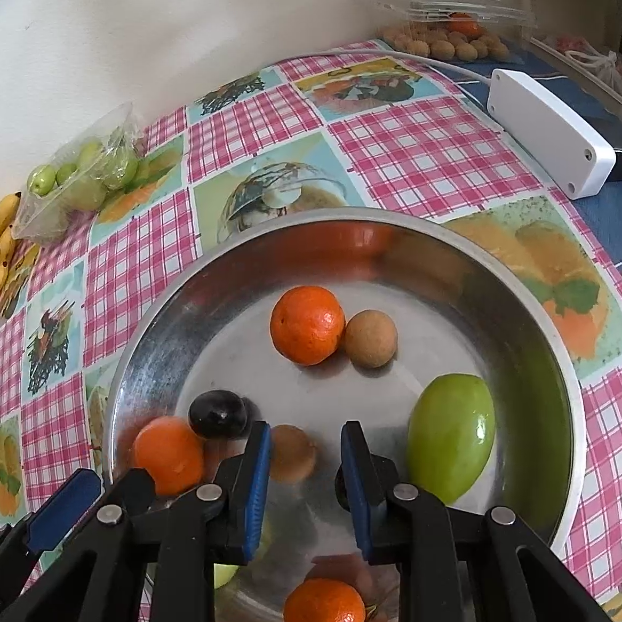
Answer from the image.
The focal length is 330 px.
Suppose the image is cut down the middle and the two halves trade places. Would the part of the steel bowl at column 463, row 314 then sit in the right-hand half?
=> no
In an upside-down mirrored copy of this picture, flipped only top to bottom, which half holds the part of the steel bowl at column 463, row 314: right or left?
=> right
